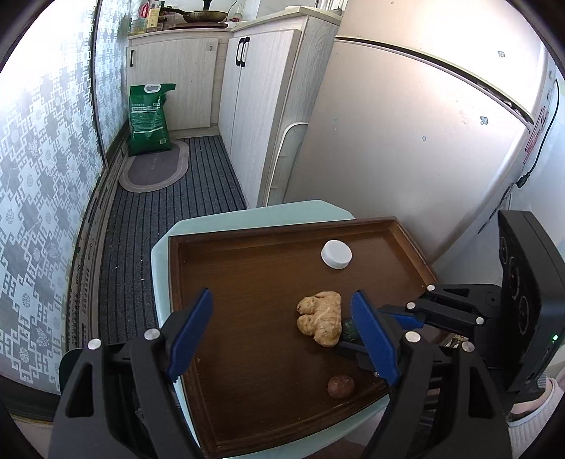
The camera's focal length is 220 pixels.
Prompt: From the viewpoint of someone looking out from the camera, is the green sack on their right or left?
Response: Left

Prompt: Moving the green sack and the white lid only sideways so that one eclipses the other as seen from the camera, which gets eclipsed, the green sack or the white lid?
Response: The green sack

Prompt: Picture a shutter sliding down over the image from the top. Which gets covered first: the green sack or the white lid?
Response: The green sack

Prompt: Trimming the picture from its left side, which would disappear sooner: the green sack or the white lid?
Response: The green sack

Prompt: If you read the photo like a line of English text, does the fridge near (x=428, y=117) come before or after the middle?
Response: After

